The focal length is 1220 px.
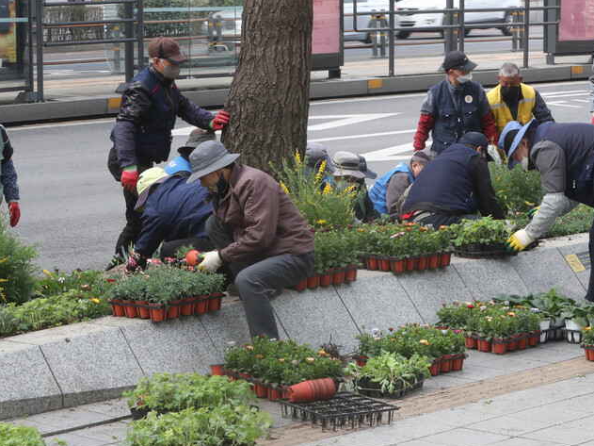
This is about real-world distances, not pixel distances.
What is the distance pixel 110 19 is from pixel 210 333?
13.8m

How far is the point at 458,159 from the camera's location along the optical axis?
899 cm

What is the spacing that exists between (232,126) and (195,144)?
41cm

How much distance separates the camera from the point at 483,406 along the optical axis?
247 inches

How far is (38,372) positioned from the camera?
6269 millimetres

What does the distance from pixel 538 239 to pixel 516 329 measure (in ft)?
5.92

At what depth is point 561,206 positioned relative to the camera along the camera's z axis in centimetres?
805

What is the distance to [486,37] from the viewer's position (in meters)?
26.9

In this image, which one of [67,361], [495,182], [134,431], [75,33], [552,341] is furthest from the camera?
[75,33]

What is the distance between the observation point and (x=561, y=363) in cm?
723

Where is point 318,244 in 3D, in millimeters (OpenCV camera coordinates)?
(134, 134, 7603)

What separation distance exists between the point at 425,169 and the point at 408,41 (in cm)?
1711

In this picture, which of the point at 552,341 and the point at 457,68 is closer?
the point at 552,341

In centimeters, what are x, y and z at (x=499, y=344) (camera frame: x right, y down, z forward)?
(123, 74, 747)

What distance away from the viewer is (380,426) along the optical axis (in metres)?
5.98

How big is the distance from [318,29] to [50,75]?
4826 millimetres

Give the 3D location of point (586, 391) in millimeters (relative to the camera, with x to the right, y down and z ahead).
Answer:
(1545, 897, 6541)

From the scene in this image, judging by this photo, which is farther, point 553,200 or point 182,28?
point 182,28

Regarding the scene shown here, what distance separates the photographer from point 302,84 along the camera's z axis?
886cm

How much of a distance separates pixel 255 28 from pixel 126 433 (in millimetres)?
4095

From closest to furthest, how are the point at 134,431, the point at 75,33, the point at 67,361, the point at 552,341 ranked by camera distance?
the point at 134,431 < the point at 67,361 < the point at 552,341 < the point at 75,33

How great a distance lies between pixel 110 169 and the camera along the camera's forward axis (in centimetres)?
927

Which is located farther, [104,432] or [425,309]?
[425,309]
